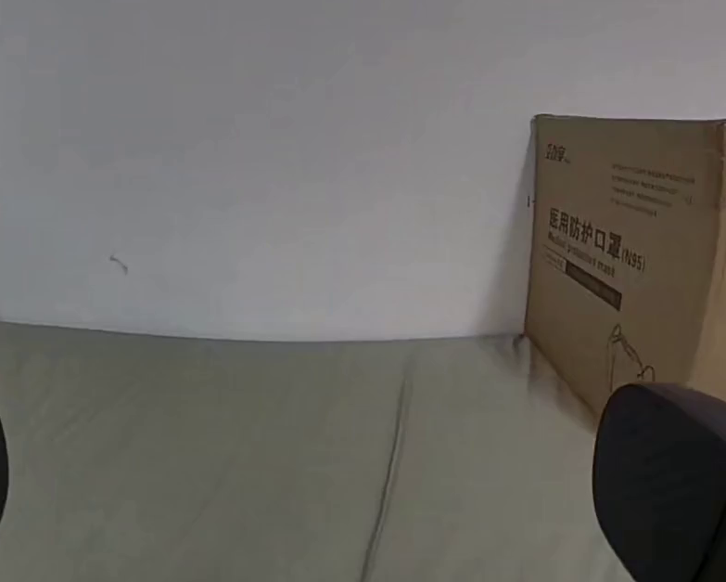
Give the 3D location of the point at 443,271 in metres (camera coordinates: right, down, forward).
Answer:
(0.179, -0.039, 1.172)

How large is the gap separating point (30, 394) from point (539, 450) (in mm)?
851

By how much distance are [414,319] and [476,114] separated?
0.47 meters

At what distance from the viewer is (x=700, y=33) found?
1.04 m

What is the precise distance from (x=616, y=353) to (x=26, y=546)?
2.839ft

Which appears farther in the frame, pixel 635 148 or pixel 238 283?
pixel 238 283

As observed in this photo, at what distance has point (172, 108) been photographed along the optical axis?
1005 mm

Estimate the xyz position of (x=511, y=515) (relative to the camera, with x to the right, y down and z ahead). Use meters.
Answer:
(0.192, 0.296, 0.644)

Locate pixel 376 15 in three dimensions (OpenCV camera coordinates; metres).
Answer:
(0.039, -0.563, 0.985)

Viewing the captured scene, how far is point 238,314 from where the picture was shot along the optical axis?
45.56 inches

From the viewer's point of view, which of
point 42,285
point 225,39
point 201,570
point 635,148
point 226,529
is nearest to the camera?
point 201,570

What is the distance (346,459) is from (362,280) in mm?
476

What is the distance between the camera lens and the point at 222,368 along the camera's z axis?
3.353 ft

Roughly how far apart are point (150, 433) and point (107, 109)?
26.87 inches

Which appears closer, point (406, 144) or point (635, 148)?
point (635, 148)

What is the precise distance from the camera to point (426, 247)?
115.1cm

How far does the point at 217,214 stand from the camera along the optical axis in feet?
3.56

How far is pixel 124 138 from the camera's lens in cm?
101.5

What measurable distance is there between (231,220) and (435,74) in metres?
0.54

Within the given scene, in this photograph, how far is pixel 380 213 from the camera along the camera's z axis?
1.12 metres

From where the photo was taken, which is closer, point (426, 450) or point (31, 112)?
point (426, 450)

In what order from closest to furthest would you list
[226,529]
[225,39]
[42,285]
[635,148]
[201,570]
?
[201,570], [226,529], [635,148], [225,39], [42,285]

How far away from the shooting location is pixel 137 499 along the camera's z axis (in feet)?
2.08
